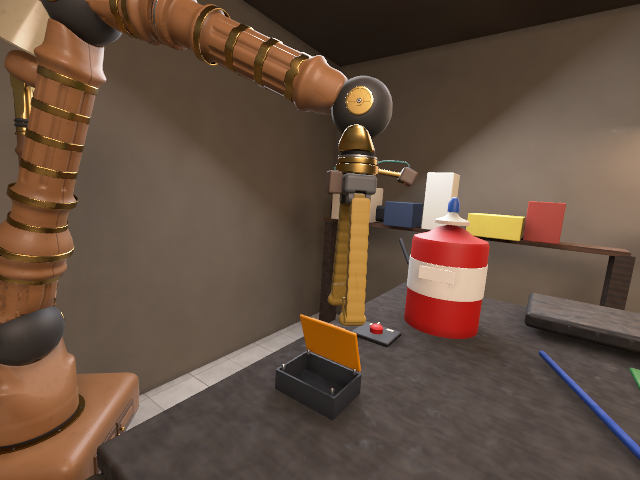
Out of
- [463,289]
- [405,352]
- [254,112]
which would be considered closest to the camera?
[405,352]

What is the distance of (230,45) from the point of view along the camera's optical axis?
0.491 metres

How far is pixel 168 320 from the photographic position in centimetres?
200.6

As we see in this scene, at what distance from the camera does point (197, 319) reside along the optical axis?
218.2 cm

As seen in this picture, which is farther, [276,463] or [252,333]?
[252,333]

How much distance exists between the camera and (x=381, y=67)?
9.491ft

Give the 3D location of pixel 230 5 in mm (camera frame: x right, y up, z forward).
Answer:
(-587, 1539, 2060)

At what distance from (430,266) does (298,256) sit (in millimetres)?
1931

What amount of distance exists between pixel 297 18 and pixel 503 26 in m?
1.486

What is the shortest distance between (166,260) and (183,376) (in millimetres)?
827

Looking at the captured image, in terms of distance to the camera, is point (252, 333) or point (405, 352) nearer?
point (405, 352)

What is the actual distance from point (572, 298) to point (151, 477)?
2.673m

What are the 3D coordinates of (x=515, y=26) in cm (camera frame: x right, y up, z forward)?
(139.5, 152.4, 224.0)

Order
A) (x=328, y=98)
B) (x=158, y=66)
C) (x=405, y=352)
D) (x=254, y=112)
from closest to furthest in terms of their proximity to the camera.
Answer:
(x=328, y=98), (x=405, y=352), (x=158, y=66), (x=254, y=112)

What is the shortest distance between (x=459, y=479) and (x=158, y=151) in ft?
6.434

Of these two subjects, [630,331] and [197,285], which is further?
[197,285]

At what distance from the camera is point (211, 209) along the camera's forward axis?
2.153 meters

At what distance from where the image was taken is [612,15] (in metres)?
1.987

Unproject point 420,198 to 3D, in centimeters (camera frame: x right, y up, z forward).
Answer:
(89.2, 36.8, 278.7)

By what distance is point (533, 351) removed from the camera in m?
1.118

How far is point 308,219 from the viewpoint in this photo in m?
3.057

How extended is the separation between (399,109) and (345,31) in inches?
30.85

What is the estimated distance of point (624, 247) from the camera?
6.711 ft
